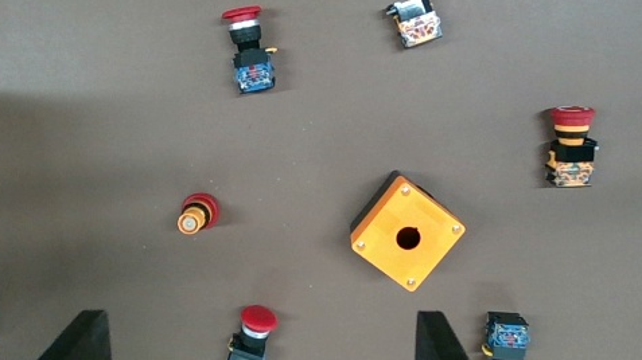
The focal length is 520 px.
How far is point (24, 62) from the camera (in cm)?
52.0
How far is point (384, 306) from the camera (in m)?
0.545
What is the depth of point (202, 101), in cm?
51.9
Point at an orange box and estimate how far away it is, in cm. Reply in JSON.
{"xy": [403, 233], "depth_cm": 47.4}
